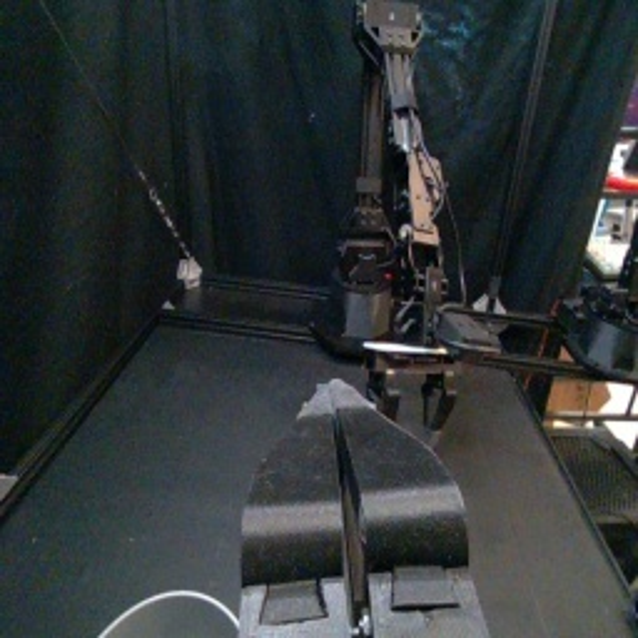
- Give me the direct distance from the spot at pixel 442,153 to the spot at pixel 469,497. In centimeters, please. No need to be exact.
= 67
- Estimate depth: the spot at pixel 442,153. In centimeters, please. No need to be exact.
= 98
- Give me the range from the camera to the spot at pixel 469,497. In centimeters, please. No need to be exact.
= 56
